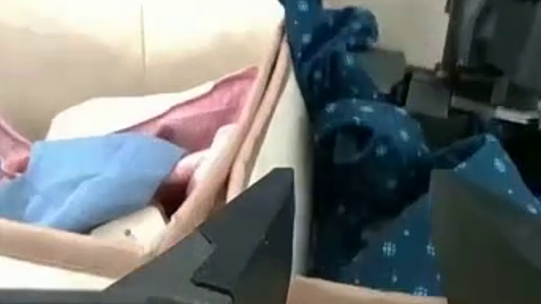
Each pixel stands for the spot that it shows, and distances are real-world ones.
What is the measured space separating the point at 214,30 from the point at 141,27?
0.200ft

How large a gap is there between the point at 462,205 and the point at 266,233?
0.109ft

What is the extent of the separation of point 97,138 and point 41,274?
15.7 centimetres

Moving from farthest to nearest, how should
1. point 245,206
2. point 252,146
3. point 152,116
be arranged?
point 152,116 > point 252,146 > point 245,206

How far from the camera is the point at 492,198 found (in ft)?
0.280

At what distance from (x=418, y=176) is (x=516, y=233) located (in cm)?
10.2

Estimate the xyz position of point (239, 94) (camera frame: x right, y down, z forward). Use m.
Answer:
(-0.020, -0.038, 0.335)

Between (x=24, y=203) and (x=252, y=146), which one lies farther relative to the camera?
(x=24, y=203)

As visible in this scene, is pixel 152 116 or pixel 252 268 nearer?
pixel 252 268

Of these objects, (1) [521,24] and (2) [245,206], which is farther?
(1) [521,24]

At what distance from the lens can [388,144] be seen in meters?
0.172

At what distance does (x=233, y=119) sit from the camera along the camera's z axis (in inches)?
13.20

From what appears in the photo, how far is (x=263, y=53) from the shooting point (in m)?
0.391

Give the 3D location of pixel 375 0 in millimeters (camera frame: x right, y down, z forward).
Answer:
(77, -110, 361)

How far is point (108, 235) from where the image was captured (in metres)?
0.241

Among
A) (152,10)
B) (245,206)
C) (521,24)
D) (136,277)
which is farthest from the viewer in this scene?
(152,10)

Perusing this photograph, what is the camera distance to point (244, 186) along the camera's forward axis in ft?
0.468

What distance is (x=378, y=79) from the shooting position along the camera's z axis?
22.1 cm

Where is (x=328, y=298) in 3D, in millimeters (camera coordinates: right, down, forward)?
(13, 31, 113)

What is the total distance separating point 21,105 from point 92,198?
25.2 centimetres

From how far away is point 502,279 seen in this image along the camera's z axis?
0.071 meters

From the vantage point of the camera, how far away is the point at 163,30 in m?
0.406

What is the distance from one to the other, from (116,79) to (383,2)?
0.745 ft
